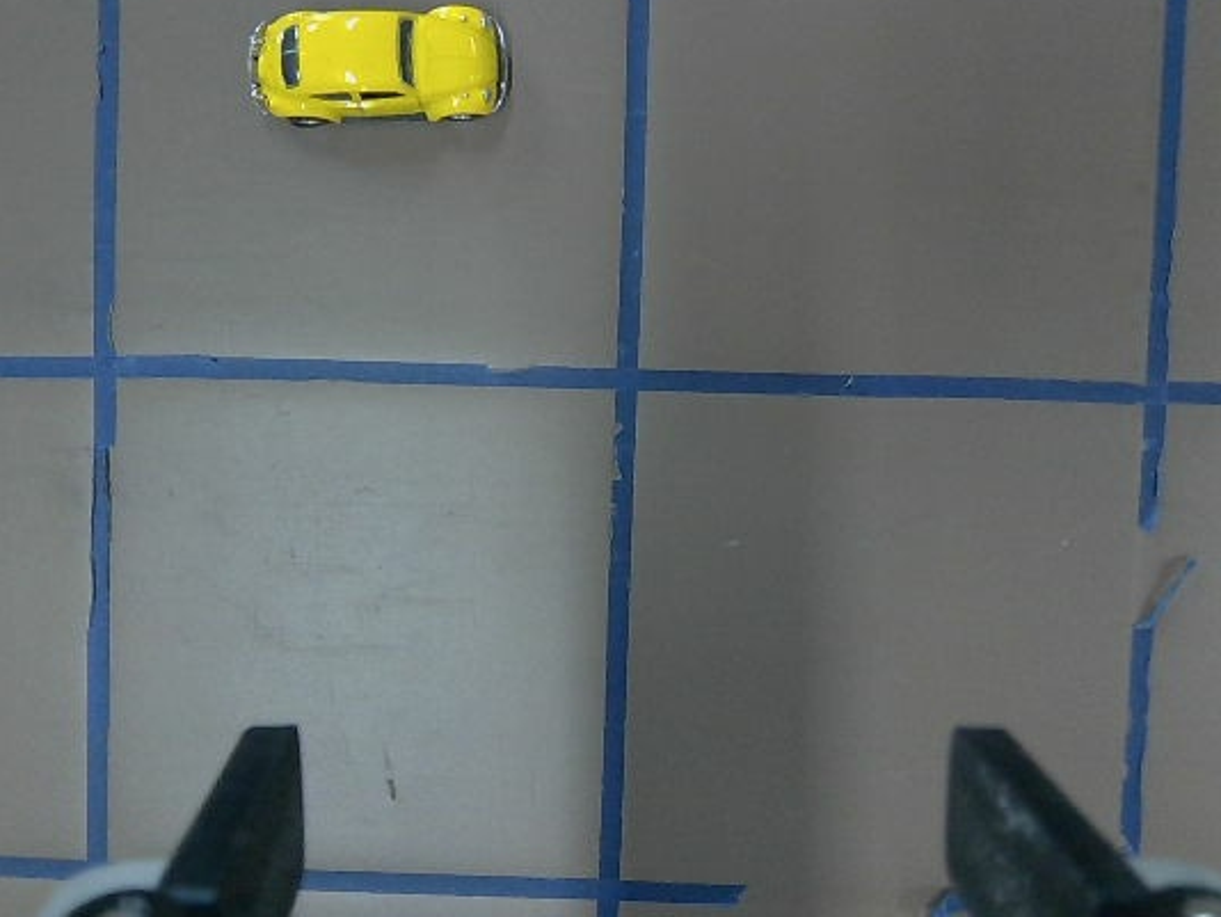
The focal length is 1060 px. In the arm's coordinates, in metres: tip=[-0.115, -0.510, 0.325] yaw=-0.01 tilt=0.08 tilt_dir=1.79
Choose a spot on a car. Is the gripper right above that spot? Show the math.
Car: pixel (323, 65)
Where the gripper would land: (575, 476)
Gap right in the image ≈ -0.106 m
Gap up in the image ≈ 0.180 m
Image right, in the arm's axes = (cos(yaw), sin(yaw)) = (cos(-0.01), sin(-0.01)) = (1.000, -0.010)
Image up, in the arm's axes = (-sin(yaw), cos(yaw)) = (0.010, 1.000)
Move = gap right · image right + gap up · image up = -0.106 · (1.000, -0.010) + 0.180 · (0.010, 1.000) = (-0.104, 0.181) m
New position = tip + move = (-0.115, -0.510) + (-0.104, 0.181) = (-0.219, -0.329) m
Distance to move = √((-0.104)² + 0.181²) = 0.209 m
Lined up (within 0.02 m)? 0.209 ≥ 0.02, so no
